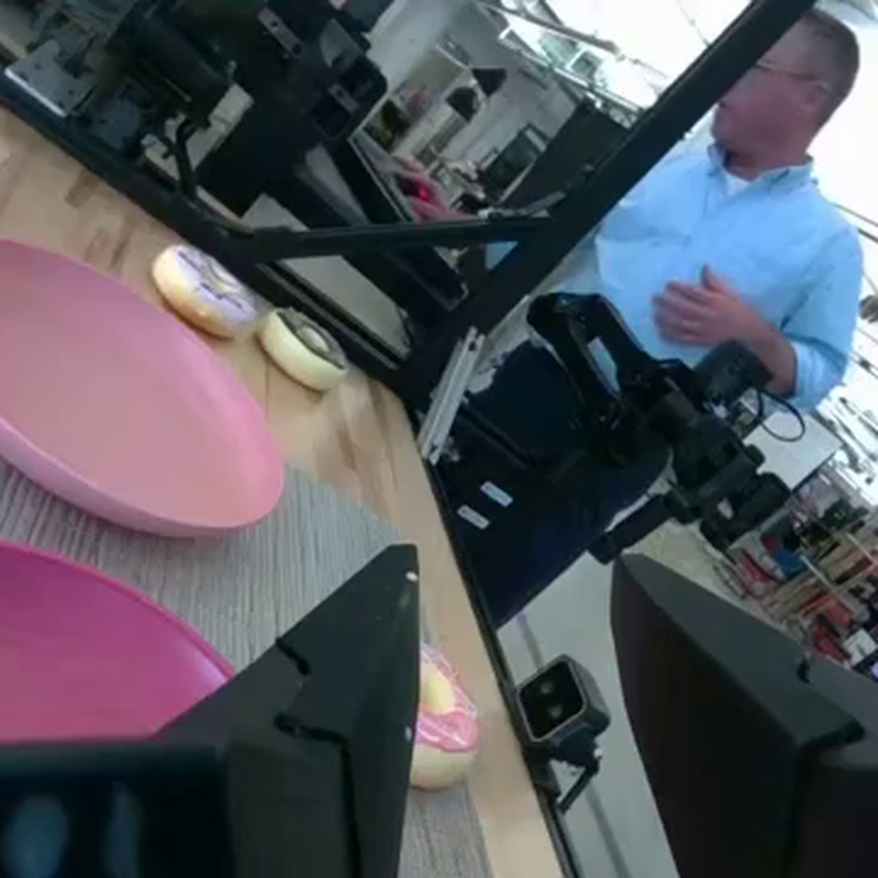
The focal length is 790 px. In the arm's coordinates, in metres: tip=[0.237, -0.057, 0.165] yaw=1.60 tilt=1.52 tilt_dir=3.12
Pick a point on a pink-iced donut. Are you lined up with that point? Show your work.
Pink-iced donut: pixel (445, 708)
Where the gripper would land if lowered straight down: below the picture
Gap right in the picture ≈ 0.131 m
Gap up in the picture ≈ 0.198 m
Picture right, in the arm's axes = (cos(yaw), sin(yaw)) = (cos(1.60), sin(1.60)) = (-0.029, 1.000)
Picture up, in the arm's axes = (-sin(yaw), cos(yaw)) = (-1.000, -0.029)
Move = gap right × picture right + gap up × picture up = 0.131 × (-0.029, 1.000) + 0.198 × (-1.000, -0.029) = (-0.202, 0.125) m
Goal = tip + move = (0.237, -0.057) + (-0.202, 0.125) = (0.035, 0.068) m
Distance to move = √((-0.202)² + 0.125²) = 0.238 m
Lined up (within 0.02 m)? 0.238 ≥ 0.02, so no
